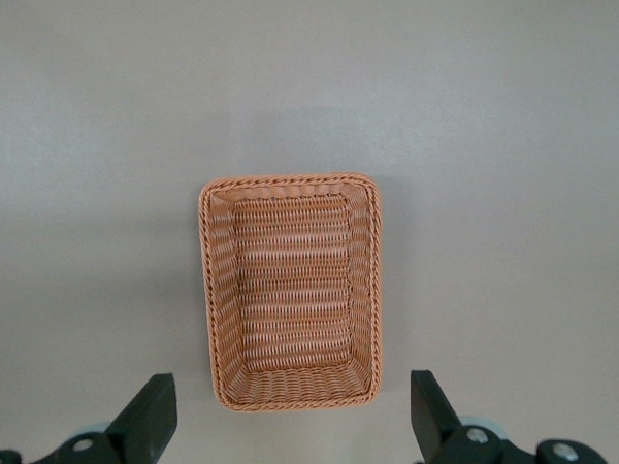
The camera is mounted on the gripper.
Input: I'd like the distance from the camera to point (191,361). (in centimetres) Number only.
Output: 63.2
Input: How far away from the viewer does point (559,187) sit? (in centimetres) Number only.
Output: 58.9
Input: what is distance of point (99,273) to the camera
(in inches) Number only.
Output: 24.2
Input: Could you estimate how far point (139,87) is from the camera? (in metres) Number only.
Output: 0.571
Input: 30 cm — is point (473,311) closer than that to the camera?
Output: no
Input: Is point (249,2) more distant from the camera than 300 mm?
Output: yes
